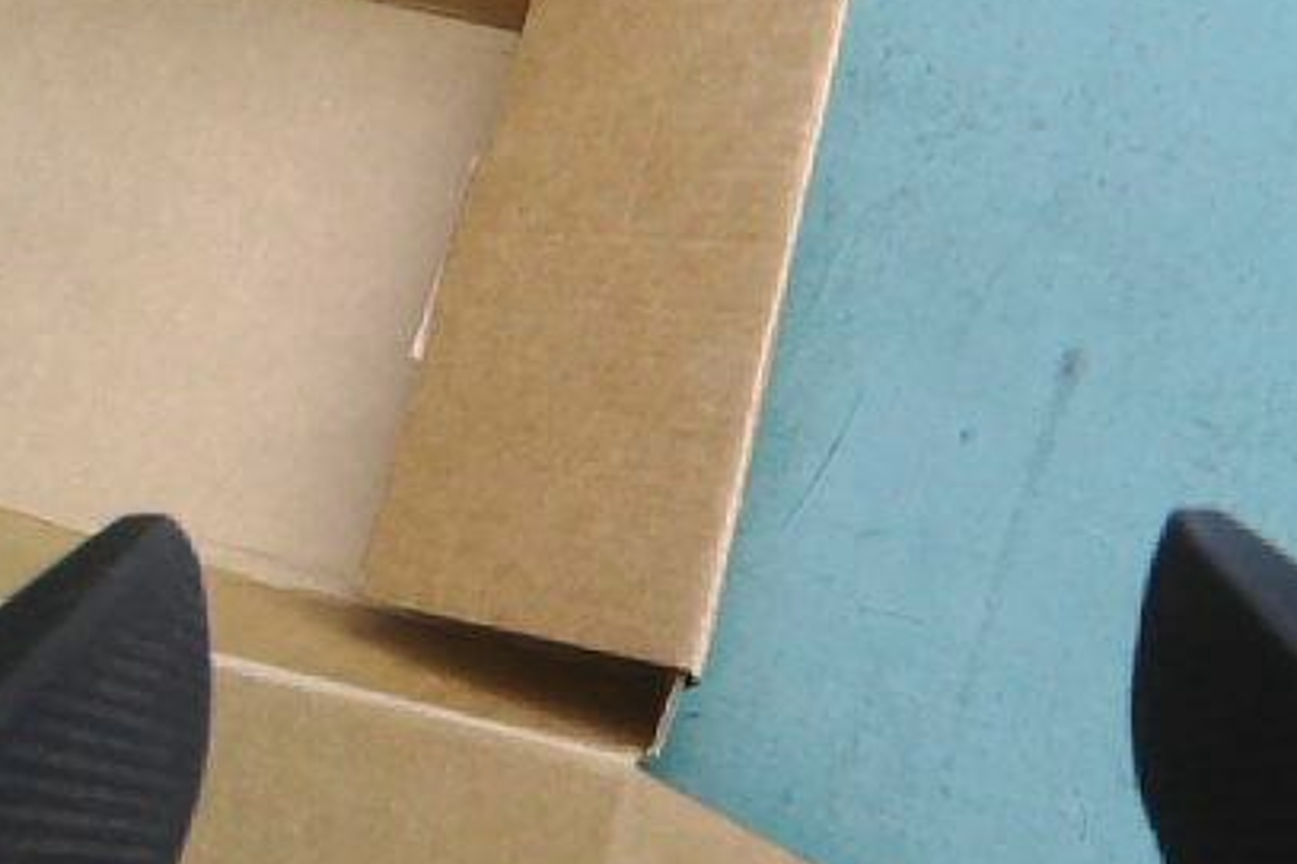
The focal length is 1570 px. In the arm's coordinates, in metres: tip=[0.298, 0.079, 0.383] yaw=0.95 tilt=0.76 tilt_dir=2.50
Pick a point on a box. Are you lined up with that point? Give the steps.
Box: at (106, 250)
Going straight down, the gripper lands at: (628, 764)
Error right in the image ≈ -0.148 m
Error up in the image ≈ 0.142 m
Image right, in the arm's axes = (cos(yaw), sin(yaw)) = (cos(0.95), sin(0.95)) = (0.582, 0.813)
Image up, in the arm's axes = (-sin(yaw), cos(yaw)) = (-0.813, 0.582)
Move = error right · image right + error up · image up = -0.148 · (0.582, 0.813) + 0.142 · (-0.813, 0.582) = (-0.202, -0.038) m
New position = tip + move = (0.298, 0.079) + (-0.202, -0.038) = (0.096, 0.041) m
Length of the move = √((-0.202)² + (-0.038)²) = 0.206 m
Lined up (within 0.02 m)? 0.206 ≥ 0.02, so no
